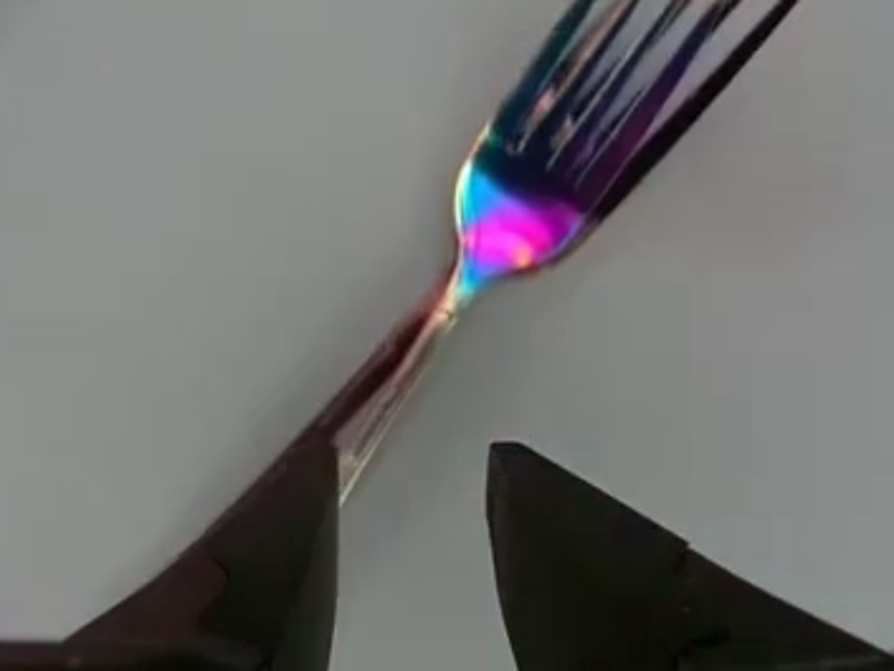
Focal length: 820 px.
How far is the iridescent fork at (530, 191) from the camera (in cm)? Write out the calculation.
Actual span ~ 2.7 cm
Edges: (475, 142), (583, 237)
Span in the image = sqrt((583 - 475)**2 + (237 - 142)**2) = 144 px
Depth = focal length * actual span / span in the image = 820 * 2.7 / 144 = 15.4 cm
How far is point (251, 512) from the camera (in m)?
0.082
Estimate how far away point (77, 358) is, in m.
0.165
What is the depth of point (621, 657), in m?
0.067
